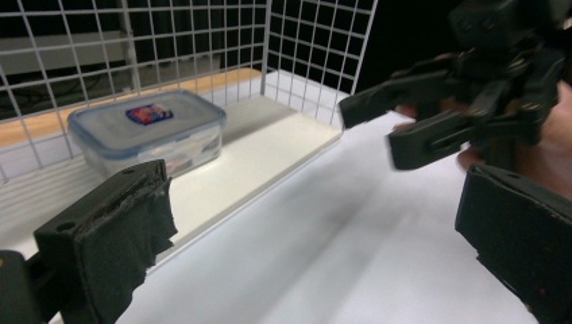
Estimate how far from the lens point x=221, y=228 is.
10.3 inches.
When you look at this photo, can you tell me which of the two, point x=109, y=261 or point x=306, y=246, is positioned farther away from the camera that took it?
Point x=306, y=246.
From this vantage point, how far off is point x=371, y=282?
9.3 inches.
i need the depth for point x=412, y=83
9.0 inches.
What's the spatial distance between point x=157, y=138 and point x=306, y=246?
6.3 inches.
